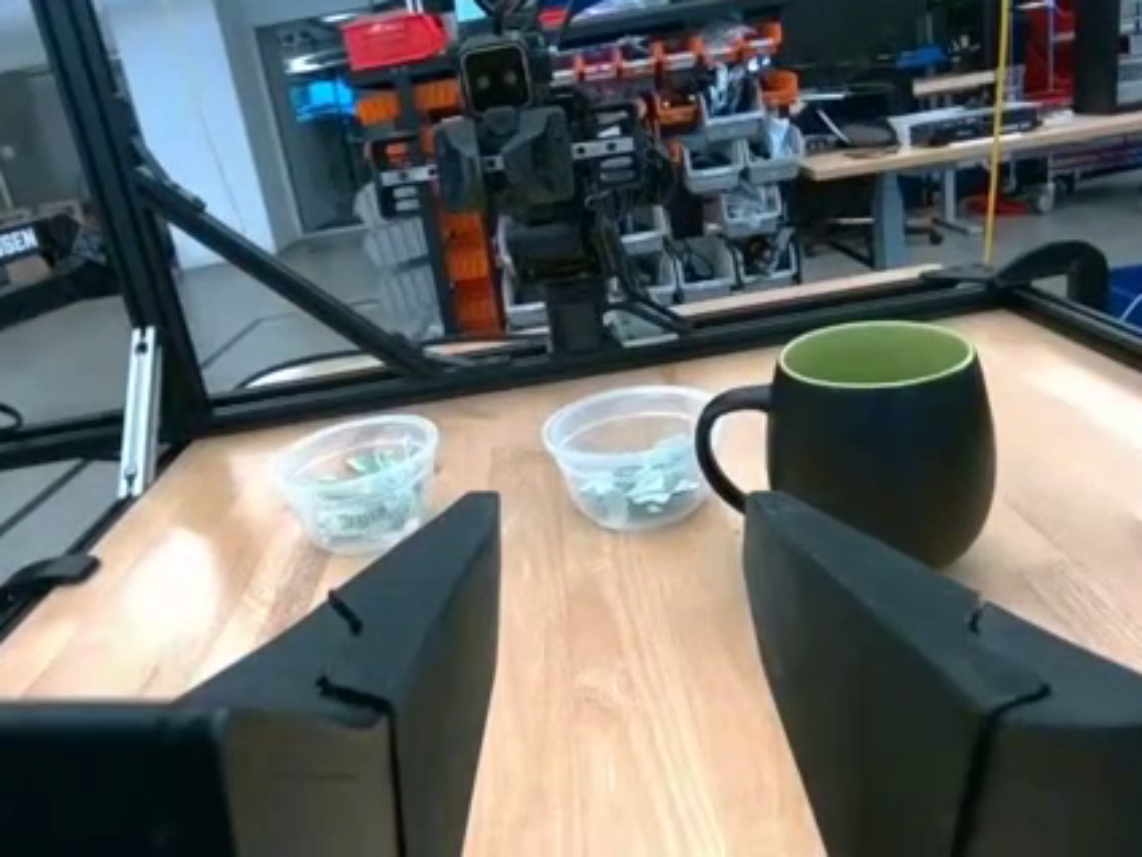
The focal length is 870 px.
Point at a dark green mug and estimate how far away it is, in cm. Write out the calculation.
Position in the image: (874, 400)
Endpoints: (739, 388), (995, 463)
Span in pixels = sqrt((995 - 739)^2 + (463 - 388)^2) = 267 px
True span ≈ 11.4 cm
Distance from the camera = focal length * true span / span in pixels = 870 * 11.4 / 267 = 37.1 cm
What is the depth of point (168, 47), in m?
5.07
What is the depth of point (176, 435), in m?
0.76
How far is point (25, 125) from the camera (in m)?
4.95
